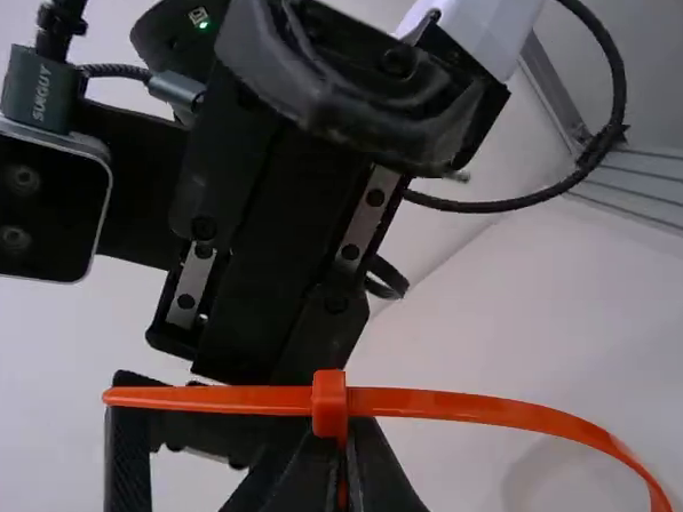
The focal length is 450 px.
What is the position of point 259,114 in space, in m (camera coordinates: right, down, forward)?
(-0.023, -0.039, 0.124)

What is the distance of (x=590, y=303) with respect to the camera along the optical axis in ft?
1.986

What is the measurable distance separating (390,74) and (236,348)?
0.102 meters

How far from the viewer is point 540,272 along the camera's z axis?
724 millimetres

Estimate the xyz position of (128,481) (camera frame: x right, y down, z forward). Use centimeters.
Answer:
(-5.4, 5.7, 11.1)

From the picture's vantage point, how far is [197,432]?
0.140m

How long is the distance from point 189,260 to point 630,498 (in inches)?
18.15

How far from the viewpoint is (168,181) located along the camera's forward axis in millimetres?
151

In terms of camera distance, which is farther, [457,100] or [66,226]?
[66,226]

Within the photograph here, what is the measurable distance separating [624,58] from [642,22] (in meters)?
0.069

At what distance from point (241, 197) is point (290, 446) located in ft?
0.264

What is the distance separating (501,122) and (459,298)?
350 mm

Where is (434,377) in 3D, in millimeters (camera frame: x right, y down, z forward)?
(147, 194, 705)

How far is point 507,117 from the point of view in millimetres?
860

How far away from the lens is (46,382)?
63.3 centimetres

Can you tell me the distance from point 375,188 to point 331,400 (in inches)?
3.24

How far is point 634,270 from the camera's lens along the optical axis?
596 millimetres

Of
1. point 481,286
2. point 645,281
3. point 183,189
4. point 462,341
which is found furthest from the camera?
point 481,286

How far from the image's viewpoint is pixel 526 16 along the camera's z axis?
23.4 cm

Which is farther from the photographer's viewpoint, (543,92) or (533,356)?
(543,92)

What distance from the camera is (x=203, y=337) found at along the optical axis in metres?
0.154

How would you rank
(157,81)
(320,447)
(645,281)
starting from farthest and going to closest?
(645,281), (157,81), (320,447)

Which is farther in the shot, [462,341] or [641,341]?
[462,341]
